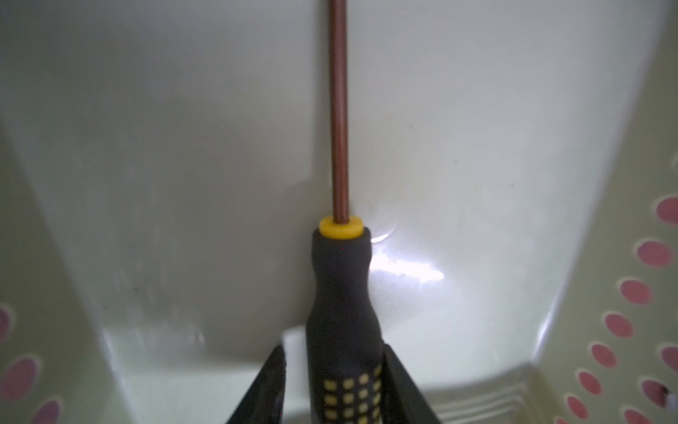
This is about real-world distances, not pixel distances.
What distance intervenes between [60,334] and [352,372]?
0.09 metres

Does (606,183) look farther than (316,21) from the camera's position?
Yes

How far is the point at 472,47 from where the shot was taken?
0.07 m

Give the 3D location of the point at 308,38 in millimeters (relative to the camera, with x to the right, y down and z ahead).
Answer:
(-7, -45, 64)

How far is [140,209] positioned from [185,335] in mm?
48

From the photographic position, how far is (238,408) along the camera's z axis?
2.52 inches

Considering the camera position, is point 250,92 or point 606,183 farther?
point 606,183

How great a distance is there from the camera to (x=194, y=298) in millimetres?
86

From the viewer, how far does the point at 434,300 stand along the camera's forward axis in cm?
10.3

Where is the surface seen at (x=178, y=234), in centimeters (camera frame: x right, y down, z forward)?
(-5.1, 0.5, 7.7)

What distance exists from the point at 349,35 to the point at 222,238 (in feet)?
0.23

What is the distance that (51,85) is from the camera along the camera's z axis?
0.197 feet

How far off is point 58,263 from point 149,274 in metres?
0.02

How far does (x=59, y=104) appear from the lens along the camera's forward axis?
6.1 centimetres

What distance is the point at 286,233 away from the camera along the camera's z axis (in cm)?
8.3

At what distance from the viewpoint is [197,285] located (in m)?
0.09

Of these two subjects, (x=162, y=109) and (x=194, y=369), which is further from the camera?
(x=194, y=369)
